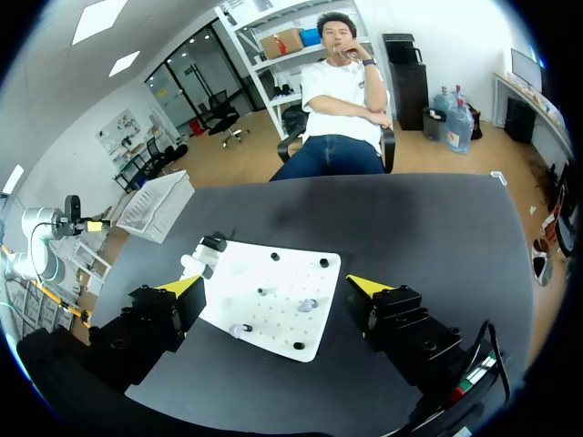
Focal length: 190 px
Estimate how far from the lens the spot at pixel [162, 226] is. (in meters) approximately 0.48 metres
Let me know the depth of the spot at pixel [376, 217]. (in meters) approximately 0.29 metres
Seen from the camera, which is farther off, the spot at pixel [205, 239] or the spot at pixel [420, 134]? the spot at pixel [420, 134]
